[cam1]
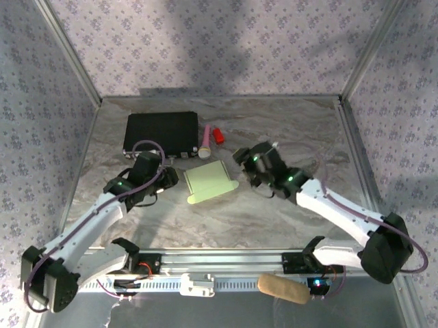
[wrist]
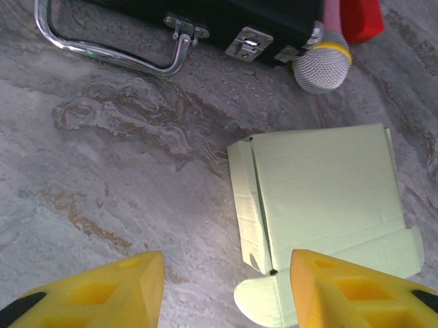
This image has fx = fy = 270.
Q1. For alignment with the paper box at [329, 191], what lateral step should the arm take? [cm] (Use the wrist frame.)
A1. Right: 8.4 centimetres

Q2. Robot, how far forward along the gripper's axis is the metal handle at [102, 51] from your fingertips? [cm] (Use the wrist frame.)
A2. 14.5 centimetres

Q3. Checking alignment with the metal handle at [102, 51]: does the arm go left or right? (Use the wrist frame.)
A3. Left

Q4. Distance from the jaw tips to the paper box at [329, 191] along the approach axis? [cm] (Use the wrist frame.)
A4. 11.9 centimetres

